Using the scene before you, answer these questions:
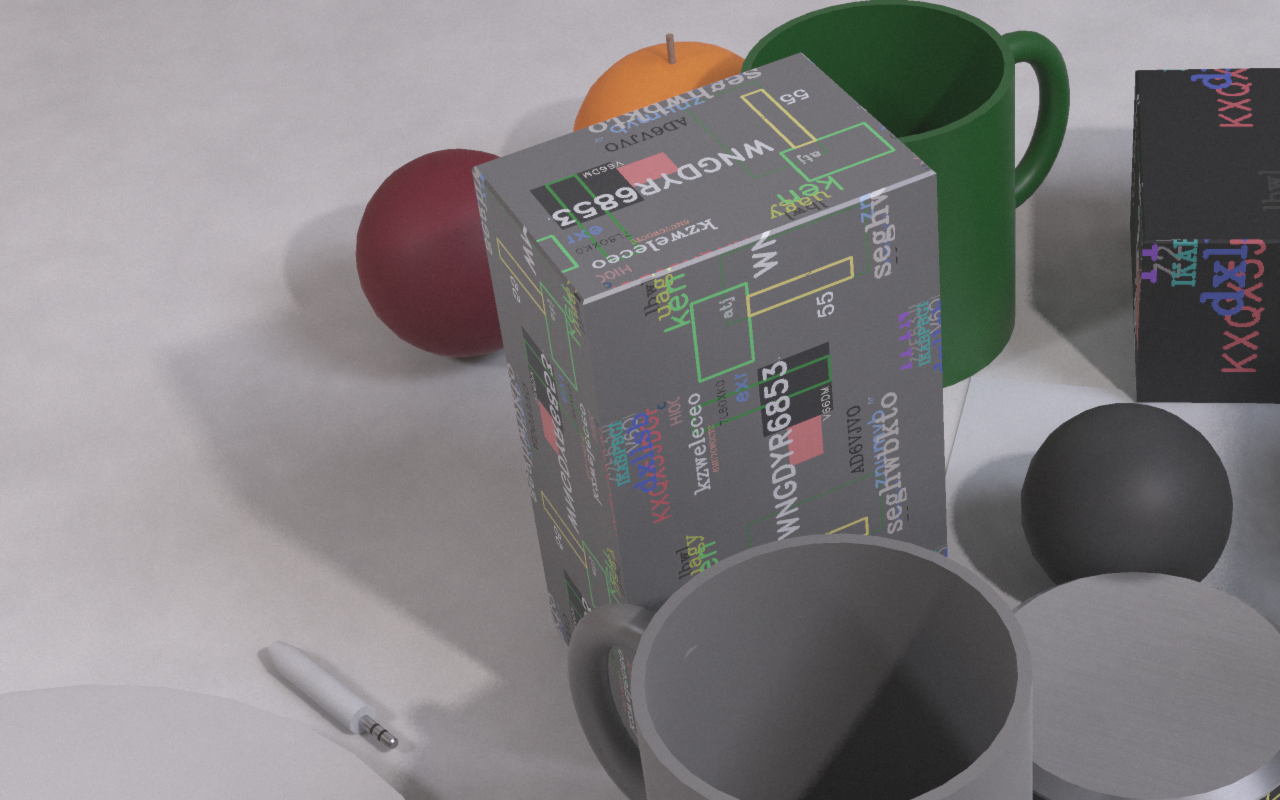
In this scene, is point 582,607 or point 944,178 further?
point 944,178

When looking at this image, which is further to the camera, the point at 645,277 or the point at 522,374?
the point at 522,374

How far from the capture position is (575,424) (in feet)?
1.85

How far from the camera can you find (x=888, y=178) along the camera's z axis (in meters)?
0.54

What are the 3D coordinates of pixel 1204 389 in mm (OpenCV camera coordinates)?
(171, -3, 707)

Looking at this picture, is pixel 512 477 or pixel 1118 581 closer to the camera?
pixel 1118 581

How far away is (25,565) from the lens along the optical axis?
0.71 m

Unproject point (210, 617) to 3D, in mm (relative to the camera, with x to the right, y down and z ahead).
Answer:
(-126, 64, 685)

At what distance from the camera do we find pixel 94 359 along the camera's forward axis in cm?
78.9

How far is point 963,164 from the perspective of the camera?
2.240 ft

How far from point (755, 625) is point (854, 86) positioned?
0.26 meters

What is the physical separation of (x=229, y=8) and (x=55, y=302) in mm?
200

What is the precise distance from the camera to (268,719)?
2.059ft

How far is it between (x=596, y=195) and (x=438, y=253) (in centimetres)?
18.0

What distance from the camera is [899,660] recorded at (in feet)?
1.80

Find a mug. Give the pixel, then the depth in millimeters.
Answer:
(814, 680), 559 millimeters

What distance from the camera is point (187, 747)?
2.057 feet

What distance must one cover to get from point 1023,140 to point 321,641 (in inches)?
12.67
